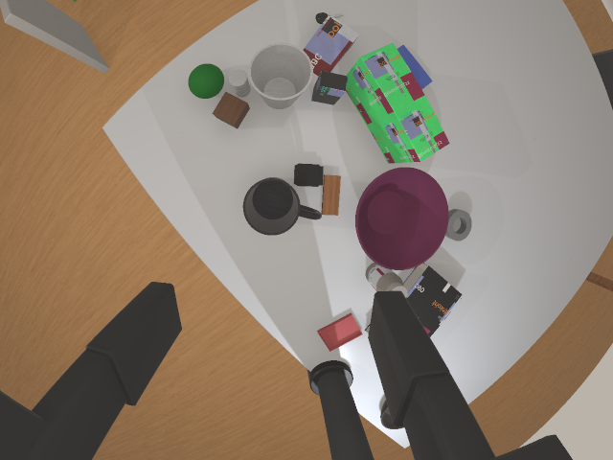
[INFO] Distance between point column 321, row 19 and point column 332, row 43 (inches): 2.6
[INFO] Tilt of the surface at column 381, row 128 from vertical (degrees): 0
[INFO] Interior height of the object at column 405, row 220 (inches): 2.8
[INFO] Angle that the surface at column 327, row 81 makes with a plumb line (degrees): 89
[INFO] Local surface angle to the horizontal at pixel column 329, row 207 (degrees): 0
